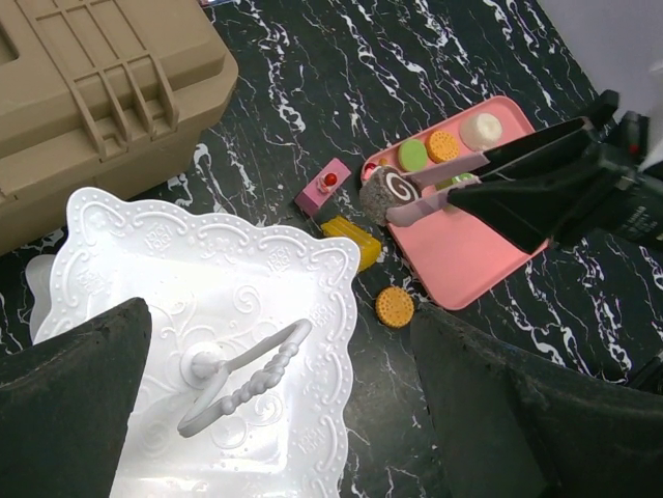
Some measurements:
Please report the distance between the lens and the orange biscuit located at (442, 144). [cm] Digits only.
62.5

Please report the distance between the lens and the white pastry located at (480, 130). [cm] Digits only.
63.6

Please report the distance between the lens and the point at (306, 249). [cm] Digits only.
23.3

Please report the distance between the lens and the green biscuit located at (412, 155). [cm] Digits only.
59.7

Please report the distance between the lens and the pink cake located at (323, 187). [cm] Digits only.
51.0

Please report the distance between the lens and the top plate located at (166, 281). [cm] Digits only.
20.6

